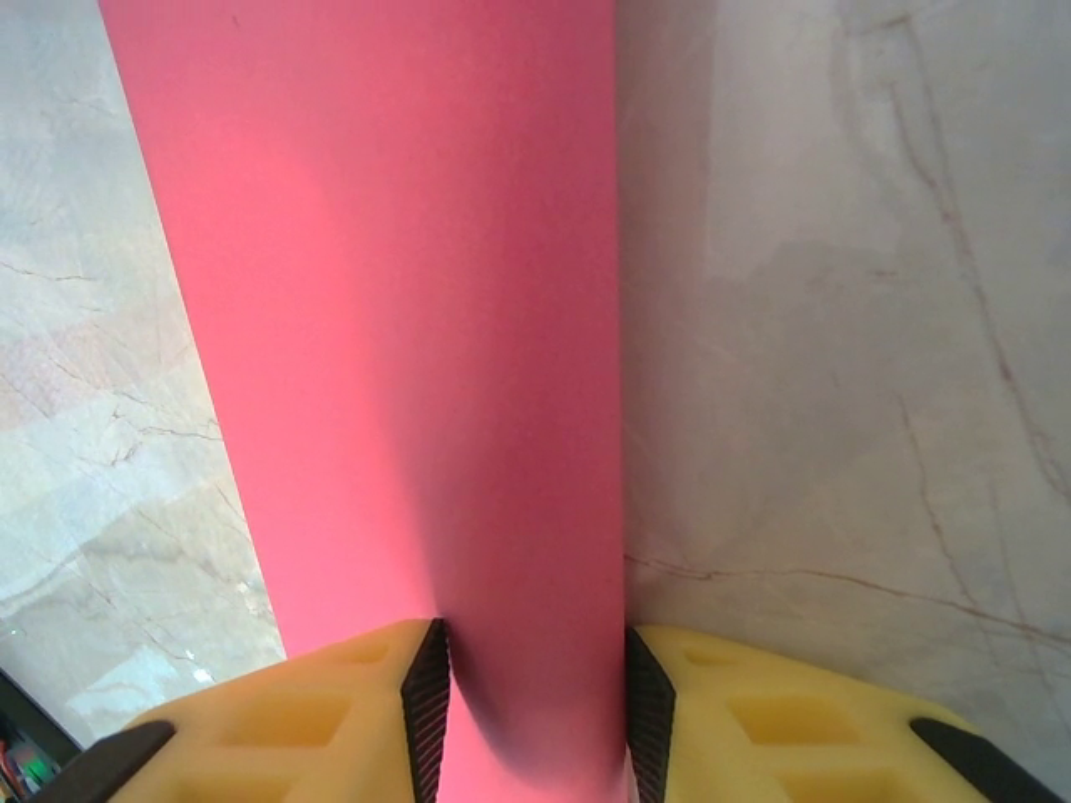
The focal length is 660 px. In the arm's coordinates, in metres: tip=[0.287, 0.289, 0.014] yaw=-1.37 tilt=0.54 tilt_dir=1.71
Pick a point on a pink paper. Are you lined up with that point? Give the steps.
Pink paper: at (380, 174)
Spot straight below the gripper: (538, 651)
Offset right in the picture ≈ -0.020 m
Offset up in the picture ≈ 0.063 m
Picture right, in the arm's axes = (cos(yaw), sin(yaw)) = (cos(-1.37), sin(-1.37)) = (0.199, -0.980)
Picture up, in the arm's axes = (-sin(yaw), cos(yaw)) = (0.980, 0.199)
Move = offset right × picture right + offset up × picture up = -0.020 × (0.199, -0.980) + 0.063 × (0.980, 0.199) = (0.058, 0.032) m
New position = tip + move = (0.287, 0.289) + (0.058, 0.032) = (0.345, 0.321) m
Distance to move = √(0.058² + 0.032²) = 0.066 m
Lined up (within 0.02 m)? 0.066 ≥ 0.02, so no
